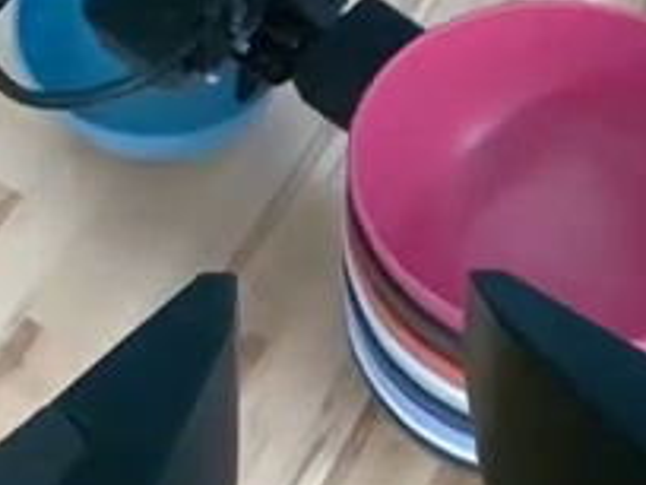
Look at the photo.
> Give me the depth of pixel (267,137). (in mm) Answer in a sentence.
The camera is separated from pixel (267,137) by 592 millimeters.
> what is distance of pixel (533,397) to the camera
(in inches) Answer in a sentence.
Measured from the camera, pixel (533,397) is 3.4 inches away.
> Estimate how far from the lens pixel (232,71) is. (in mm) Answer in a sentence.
From where the picture was taken, pixel (232,71) is about 550 millimeters away.
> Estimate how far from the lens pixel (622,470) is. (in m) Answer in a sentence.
Pixel (622,470) appears at a camera distance of 0.072 meters.
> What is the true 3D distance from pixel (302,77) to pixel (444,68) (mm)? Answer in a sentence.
Pixel (302,77) and pixel (444,68) sit about 86 millimeters from each other.
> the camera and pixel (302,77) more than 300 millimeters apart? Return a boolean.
True
